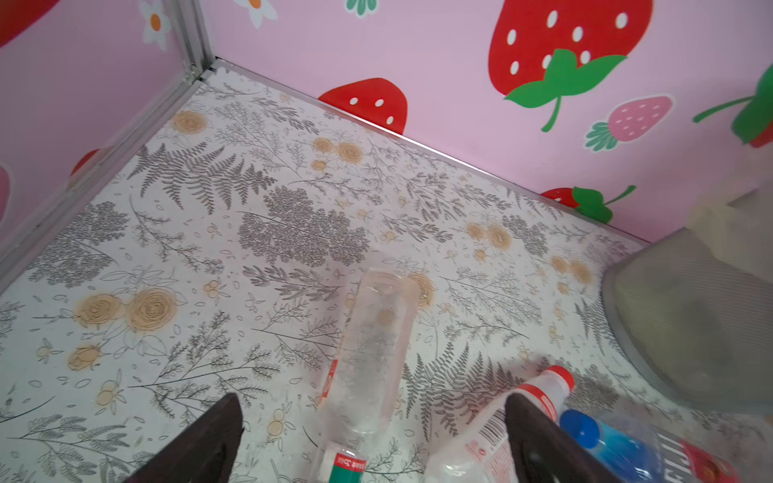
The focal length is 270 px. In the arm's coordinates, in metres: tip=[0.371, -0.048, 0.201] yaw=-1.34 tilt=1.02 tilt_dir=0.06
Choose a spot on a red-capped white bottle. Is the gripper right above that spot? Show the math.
Red-capped white bottle: at (473, 458)
Where the gripper would land: (323, 413)
Gap right in the image ≈ 0.118 m
Gap up in the image ≈ -0.031 m
Image right, in the arm's axes = (cos(yaw), sin(yaw)) = (cos(-1.34), sin(-1.34)) = (0.229, -0.973)
Image up, in the arm's axes = (-sin(yaw), cos(yaw)) = (0.973, 0.229)
Move = gap right × image right + gap up × image up = 0.118 × (0.229, -0.973) + (-0.031) × (0.973, 0.229) = (-0.003, -0.122) m
Target = tip + move = (0.371, -0.048) + (-0.003, -0.122) = (0.368, -0.170) m
Distance to move = √((-0.003)² + (-0.122)²) = 0.122 m
Lined up (within 0.02 m)? 0.122 ≥ 0.02, so no
